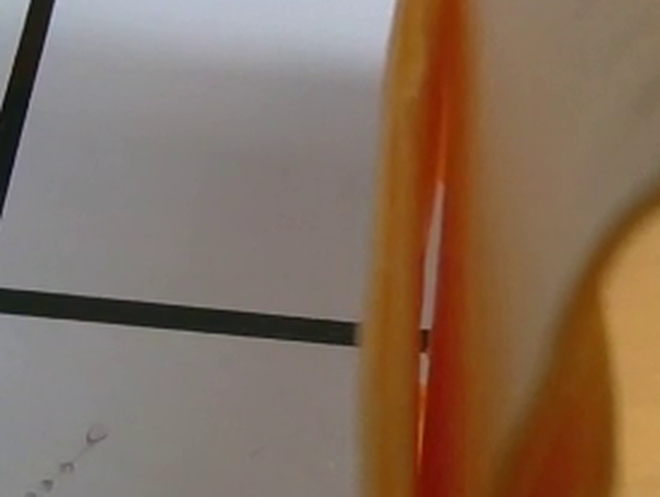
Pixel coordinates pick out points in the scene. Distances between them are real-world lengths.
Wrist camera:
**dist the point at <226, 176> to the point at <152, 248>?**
1.8cm

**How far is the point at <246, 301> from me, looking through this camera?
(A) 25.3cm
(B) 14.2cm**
(B)

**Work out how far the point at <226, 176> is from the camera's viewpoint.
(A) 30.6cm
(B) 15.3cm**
(B)

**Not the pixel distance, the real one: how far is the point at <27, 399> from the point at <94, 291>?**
1.8cm

